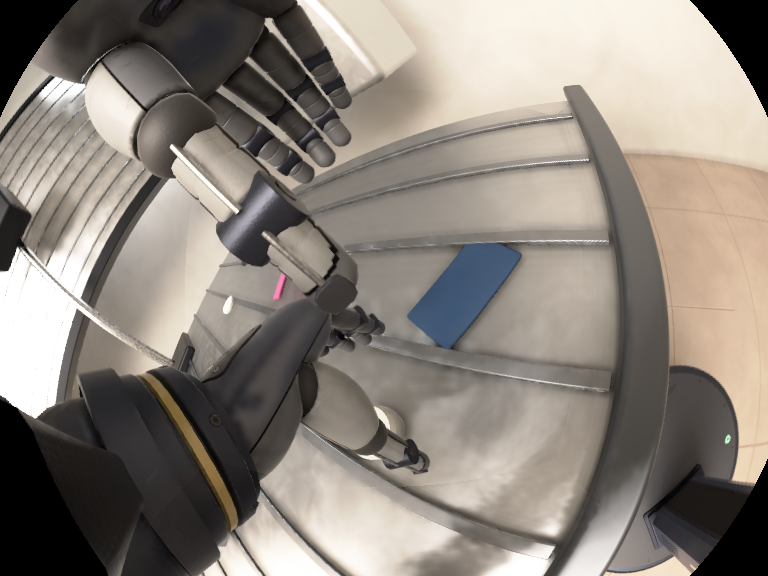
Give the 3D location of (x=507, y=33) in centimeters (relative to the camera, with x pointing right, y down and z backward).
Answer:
(56.2, -115.8, -62.8)

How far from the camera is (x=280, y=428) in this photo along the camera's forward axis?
0.222 ft

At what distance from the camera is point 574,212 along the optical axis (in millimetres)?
222

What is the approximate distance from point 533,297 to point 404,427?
17.6 centimetres

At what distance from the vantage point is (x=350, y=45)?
1.409 ft

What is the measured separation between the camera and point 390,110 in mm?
1303

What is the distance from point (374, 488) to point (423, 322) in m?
0.182

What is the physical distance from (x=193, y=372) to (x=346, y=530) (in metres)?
0.751

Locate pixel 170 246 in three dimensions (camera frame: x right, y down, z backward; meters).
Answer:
(-1.501, -0.292, -1.320)

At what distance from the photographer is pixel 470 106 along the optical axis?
1.095m

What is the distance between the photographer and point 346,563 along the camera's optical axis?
0.503 ft

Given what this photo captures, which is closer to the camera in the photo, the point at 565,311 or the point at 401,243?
the point at 565,311

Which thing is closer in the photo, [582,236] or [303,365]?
[303,365]

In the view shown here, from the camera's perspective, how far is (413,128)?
1.379 m

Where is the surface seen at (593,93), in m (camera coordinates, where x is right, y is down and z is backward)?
(1.028, -0.955, -0.665)

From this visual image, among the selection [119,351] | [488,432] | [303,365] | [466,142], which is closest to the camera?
[303,365]

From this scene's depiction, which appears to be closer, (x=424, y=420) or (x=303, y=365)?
(x=303, y=365)

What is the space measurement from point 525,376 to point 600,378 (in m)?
0.065

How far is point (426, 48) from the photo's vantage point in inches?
33.78

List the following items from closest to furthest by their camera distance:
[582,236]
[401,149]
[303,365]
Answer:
[303,365], [582,236], [401,149]

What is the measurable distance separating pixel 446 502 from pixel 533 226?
29.4cm

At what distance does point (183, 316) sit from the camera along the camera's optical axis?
4.653ft

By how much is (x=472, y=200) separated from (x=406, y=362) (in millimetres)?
234
